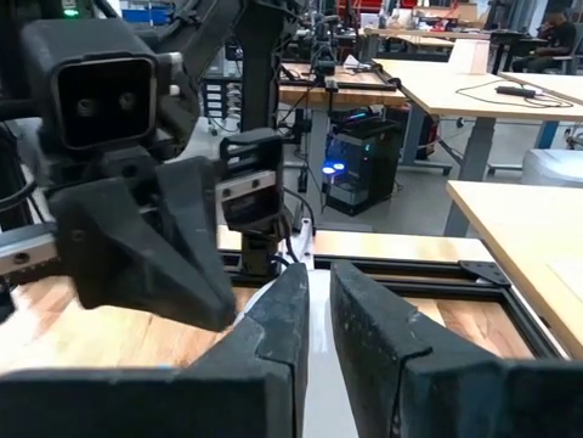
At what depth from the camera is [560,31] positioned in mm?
3522

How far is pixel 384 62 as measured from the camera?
256.7 centimetres

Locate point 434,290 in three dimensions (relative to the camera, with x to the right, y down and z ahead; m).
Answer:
(0.205, 0.102, 0.574)

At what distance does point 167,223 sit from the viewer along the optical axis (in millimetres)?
171

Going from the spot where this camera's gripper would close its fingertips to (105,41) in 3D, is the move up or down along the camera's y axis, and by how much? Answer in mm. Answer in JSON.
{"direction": "up", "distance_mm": 94}

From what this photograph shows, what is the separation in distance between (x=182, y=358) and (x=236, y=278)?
15.1cm

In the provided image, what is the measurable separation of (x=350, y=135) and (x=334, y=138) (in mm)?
101

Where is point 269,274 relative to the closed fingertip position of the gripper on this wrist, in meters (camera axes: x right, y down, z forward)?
(-0.041, 0.063, 0.471)

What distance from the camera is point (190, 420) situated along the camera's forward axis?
0.04 meters

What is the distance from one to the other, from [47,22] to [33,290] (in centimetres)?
50.3

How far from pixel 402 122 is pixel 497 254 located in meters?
1.89

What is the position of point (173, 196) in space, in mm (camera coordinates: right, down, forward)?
(-52, -10, 174)

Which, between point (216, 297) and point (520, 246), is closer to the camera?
point (216, 297)

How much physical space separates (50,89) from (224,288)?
10.6cm

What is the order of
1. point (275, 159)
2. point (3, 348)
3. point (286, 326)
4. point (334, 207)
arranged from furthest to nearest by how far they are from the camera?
point (334, 207) > point (3, 348) > point (275, 159) > point (286, 326)

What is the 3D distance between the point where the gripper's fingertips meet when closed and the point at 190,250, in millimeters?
69

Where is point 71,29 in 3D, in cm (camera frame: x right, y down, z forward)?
(-9.5, -8.2, 16.7)

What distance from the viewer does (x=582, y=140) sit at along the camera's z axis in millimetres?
3189

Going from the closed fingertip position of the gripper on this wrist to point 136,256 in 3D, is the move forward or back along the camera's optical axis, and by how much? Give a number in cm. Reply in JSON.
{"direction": "forward", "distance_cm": 4.6}

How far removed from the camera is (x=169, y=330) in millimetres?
500

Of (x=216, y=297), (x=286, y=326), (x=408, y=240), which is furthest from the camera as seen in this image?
(x=408, y=240)

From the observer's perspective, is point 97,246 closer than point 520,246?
Yes

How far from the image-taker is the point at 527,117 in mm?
1559

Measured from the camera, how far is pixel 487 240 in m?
0.77

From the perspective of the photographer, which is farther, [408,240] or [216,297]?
[408,240]

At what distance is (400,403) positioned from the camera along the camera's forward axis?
64 millimetres

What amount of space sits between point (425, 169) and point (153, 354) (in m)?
2.86
